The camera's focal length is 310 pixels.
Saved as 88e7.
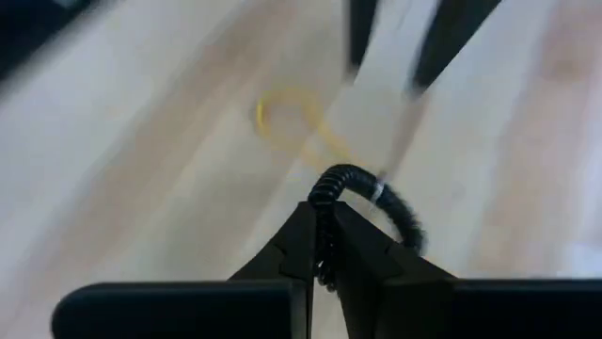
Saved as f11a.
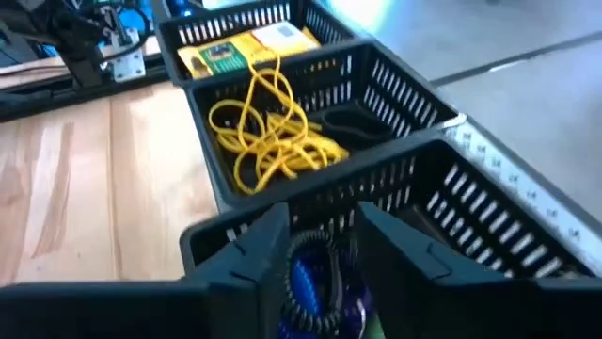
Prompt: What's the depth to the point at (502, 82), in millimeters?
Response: 1976

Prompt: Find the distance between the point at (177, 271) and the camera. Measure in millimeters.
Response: 320

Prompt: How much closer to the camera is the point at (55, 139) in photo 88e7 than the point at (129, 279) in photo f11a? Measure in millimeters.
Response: 178

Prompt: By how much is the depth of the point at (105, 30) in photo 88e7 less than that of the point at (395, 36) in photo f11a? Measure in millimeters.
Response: 2149

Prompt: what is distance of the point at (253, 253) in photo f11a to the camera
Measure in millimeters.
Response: 69

